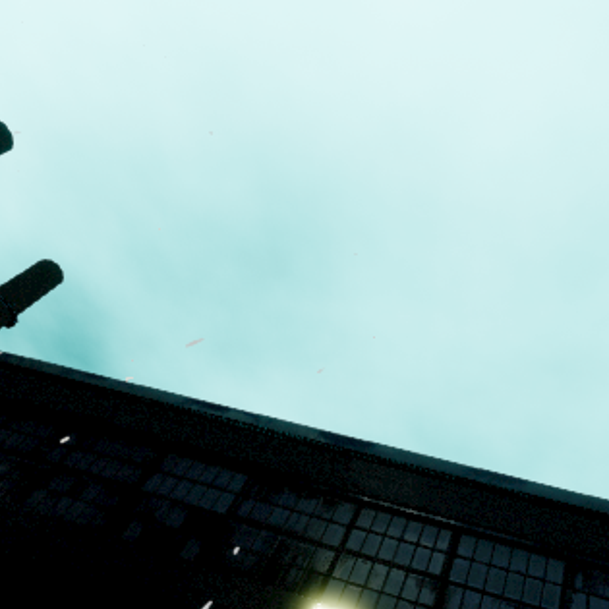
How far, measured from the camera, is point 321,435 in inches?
305

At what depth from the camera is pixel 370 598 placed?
6033mm

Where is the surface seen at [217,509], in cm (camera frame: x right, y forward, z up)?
(-103, 723, -247)

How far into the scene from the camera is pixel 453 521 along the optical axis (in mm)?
6671

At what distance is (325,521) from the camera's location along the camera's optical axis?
22.8 feet

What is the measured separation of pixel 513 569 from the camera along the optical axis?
616cm

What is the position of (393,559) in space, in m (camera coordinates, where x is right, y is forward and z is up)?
(0.98, 6.41, -2.83)

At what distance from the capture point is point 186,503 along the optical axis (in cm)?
735

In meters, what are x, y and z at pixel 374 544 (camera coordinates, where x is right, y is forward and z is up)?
(0.78, 6.61, -2.72)

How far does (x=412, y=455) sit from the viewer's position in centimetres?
733

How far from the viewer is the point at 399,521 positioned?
6.85 metres

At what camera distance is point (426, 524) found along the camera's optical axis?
22.2ft
